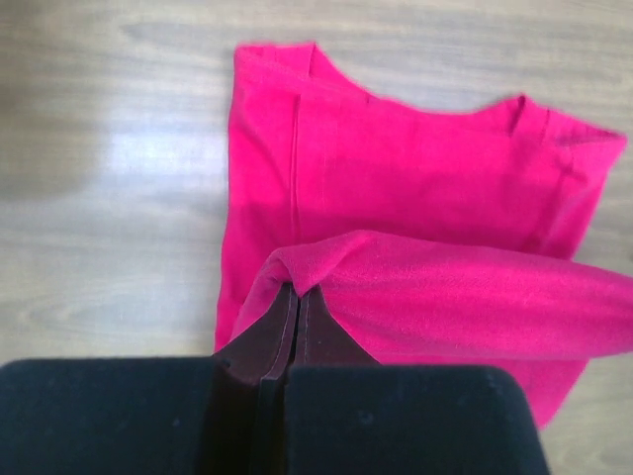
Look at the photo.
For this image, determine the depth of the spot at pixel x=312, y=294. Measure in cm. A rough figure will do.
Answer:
13 cm, roughly.
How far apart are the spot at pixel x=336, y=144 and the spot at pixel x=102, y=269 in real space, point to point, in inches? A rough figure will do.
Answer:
About 6 in, straight-line.
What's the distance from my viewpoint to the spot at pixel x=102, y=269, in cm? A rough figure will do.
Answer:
I'd say 24 cm.
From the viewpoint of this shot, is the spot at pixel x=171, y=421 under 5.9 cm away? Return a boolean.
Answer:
True
